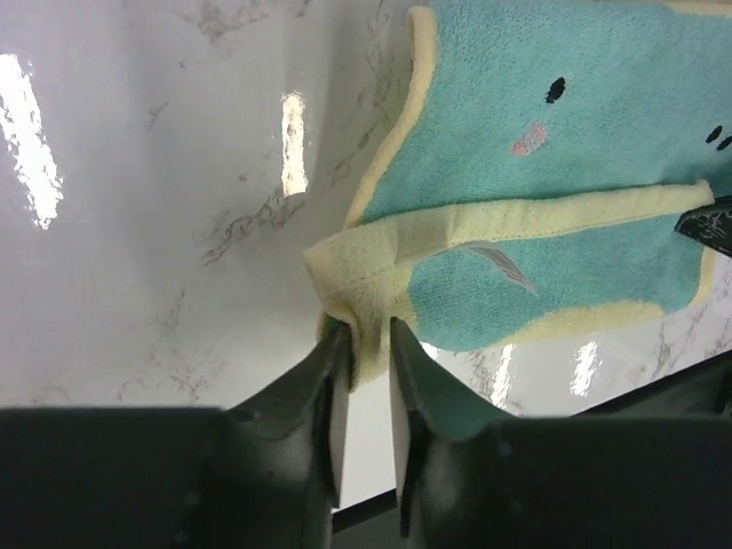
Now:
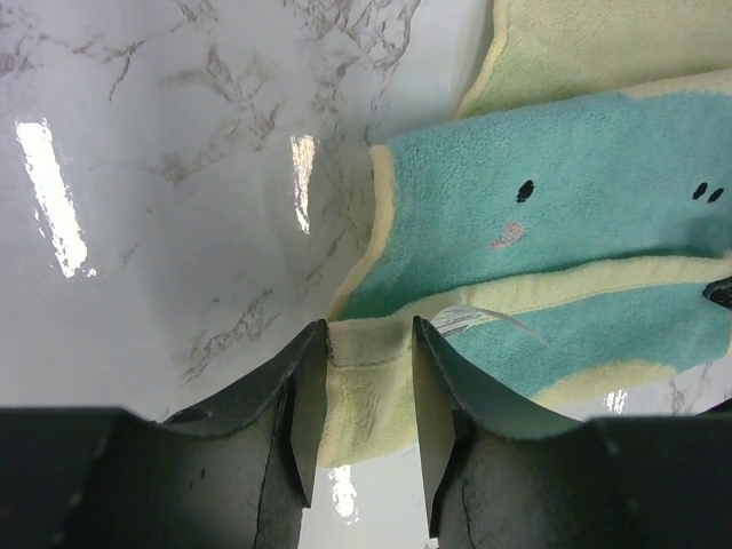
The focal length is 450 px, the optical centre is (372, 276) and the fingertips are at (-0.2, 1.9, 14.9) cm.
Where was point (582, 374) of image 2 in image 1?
[570, 311]
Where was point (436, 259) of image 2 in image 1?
[461, 145]
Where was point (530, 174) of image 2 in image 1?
[565, 69]
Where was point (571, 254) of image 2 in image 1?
[582, 179]
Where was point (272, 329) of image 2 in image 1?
[296, 219]
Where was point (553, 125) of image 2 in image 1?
[596, 18]
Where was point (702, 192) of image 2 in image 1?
[716, 136]
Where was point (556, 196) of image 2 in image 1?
[583, 105]
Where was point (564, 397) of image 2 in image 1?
[553, 330]
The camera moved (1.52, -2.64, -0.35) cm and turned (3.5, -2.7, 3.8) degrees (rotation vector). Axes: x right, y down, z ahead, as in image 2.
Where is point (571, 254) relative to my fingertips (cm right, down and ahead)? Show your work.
Same point in image 1: (582, 179)
Lens distortion: small
With the camera's turn undone = (582, 179) rotated by (-3.5, 2.7, -3.8) degrees = (599, 191)
Shift in y = 191 - 254 = -63 px
Pixels from centre = 191 - 276 = -85 px
Depth = (focal length · move down - pixels from centre · move ahead) / shift = (450 · (-2.64) - (-85) · (-0.35)) / (-63) = (-1188 - 29.75) / (-63) = -1217.75 / (-63) = 19.3 cm
Right of the camera = (x - centre x) · depth / focal length = (571 - 372) · 19.3 / 450 = 8.5 cm
Down from the camera = (y - centre y) · depth / focal length = (254 - 276) · 19.3 / 450 = -0.9 cm
From the fingertips = (right, down, depth) - fingertips = (8.5, -0.9, 19.3) - (-0.2, 1.9, 14.9) = (8.7, -2.8, 4.4) cm
Is that point where the fingertips would close? no
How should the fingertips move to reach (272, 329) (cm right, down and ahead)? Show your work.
Same point in image 1: (296, 219)
Lens distortion: small
With the camera's turn undone = (296, 219) rotated by (-3.5, 2.7, -3.8) degrees = (315, 251)
Shift in y = 251 - 329 = -78 px
Pixels from centre = 251 - 276 = -25 px
Depth = (focal length · move down - pixels from centre · move ahead) / shift = (450 · (-2.64) - (-25) · (-0.35)) / (-78) = (-1188 - 8.75) / (-78) = -1196.75 / (-78) = 15.3 cm
Right of the camera = (x - centre x) · depth / focal length = (272 - 372) · 15.3 / 450 = -3.4 cm
Down from the camera = (y - centre y) · depth / focal length = (329 - 276) · 15.3 / 450 = 1.8 cm
From the fingertips = (right, down, depth) - fingertips = (-3.4, 1.8, 15.3) - (-0.2, 1.9, 14.9) = (-3.2, -0.1, 0.4) cm
Is that point where the fingertips would close? maybe
